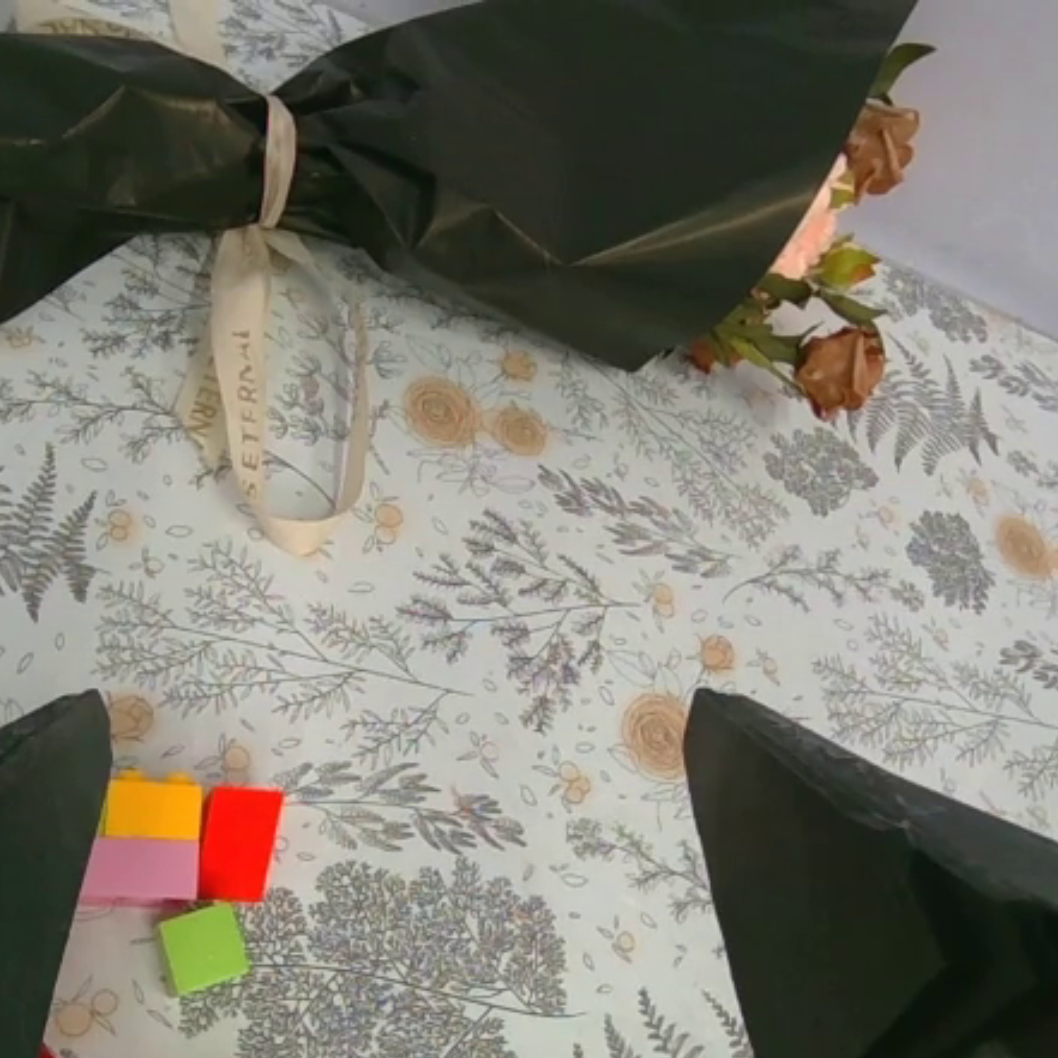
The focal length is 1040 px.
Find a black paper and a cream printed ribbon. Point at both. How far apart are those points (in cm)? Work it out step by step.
Black paper: at (572, 149), depth ≈ 46.4 cm
Cream printed ribbon: at (224, 394), depth ≈ 42.4 cm
Offset in the image plane ≈ 19.1 cm
Depth offset = 46.4 − 42.4 = 4.0 cm
Distance = √(offset in the image plane² + depth offset²) = √(19.1² + 4.0²) = 19.5 cm
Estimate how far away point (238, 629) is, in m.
0.419
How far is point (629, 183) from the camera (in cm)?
45.9
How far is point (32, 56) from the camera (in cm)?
40.6
